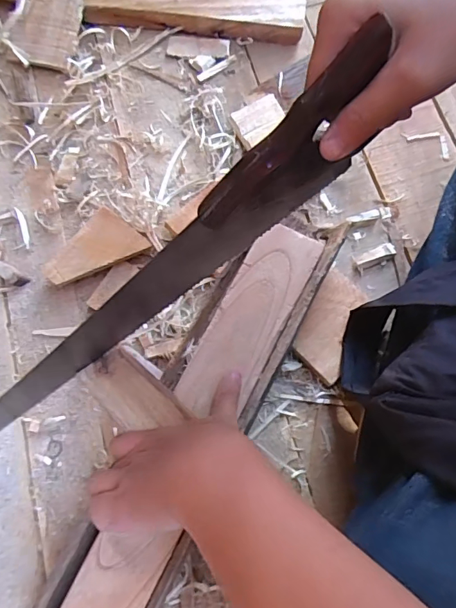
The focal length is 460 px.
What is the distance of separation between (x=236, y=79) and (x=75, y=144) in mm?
214

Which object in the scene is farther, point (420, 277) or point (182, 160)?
point (182, 160)

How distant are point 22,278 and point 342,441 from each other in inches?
14.52

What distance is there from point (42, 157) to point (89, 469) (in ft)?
1.149

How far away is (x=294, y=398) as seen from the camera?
454 mm

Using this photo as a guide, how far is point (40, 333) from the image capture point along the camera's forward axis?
1.561ft

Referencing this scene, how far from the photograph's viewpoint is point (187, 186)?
0.517 m

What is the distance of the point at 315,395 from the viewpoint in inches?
17.74

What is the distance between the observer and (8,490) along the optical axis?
1.427 feet

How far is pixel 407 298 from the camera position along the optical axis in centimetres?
38.0

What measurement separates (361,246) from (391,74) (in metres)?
0.295

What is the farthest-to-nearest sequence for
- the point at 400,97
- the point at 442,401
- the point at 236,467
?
the point at 442,401
the point at 236,467
the point at 400,97

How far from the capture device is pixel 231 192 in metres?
0.259

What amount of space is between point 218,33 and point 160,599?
0.610 m

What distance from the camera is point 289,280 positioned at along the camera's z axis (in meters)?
0.404

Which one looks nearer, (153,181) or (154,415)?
(154,415)

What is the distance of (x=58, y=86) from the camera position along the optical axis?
56.1cm

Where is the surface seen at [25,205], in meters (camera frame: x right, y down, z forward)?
(-0.225, -0.113, 0.513)

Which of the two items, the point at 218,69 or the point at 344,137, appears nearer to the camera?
the point at 344,137

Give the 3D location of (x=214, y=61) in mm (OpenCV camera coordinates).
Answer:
(-15, -306, 558)

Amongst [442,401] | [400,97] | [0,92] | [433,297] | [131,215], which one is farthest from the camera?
[0,92]

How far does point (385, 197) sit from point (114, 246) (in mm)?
309

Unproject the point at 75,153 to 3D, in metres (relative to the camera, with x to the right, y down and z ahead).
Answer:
(-0.176, -0.178, 0.530)
